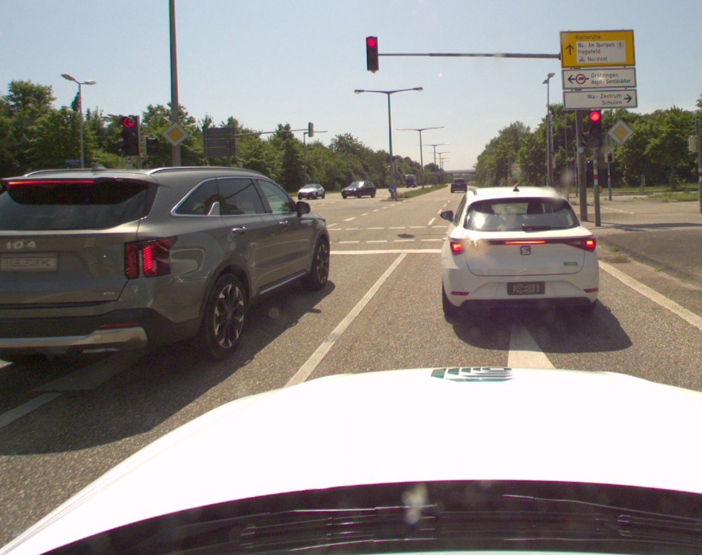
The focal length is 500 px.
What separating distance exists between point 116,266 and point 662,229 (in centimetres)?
1224

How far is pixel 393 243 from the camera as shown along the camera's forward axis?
12.3 meters

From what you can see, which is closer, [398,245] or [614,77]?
[398,245]

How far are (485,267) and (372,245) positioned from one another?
7.57 m

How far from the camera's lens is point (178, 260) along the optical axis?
14.1 feet

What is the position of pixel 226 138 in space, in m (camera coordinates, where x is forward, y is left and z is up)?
(42.67, 9.84, 11.38)

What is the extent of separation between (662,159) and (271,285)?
46.1 metres

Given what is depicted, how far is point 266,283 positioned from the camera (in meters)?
5.81

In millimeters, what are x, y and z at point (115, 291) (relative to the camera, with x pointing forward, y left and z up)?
(4078, 1602, -55)

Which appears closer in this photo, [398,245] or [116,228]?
[116,228]

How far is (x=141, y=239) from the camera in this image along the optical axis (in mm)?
4072

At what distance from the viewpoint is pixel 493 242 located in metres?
4.73

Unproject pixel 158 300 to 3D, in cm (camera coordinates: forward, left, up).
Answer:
(404, 131, -12)

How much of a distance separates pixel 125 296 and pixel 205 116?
74.2 meters

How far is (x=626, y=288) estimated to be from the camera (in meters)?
6.00

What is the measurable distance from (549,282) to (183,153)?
58.2 m

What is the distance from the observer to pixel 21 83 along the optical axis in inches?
2361

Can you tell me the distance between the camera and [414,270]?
848cm

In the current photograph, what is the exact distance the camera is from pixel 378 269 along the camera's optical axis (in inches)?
347

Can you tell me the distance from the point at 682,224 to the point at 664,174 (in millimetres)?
47282

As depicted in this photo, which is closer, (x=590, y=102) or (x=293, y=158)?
(x=590, y=102)

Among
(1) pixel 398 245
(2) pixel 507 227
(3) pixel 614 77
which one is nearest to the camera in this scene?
(2) pixel 507 227

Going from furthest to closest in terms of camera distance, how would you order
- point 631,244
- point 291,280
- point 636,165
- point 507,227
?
point 636,165, point 631,244, point 291,280, point 507,227
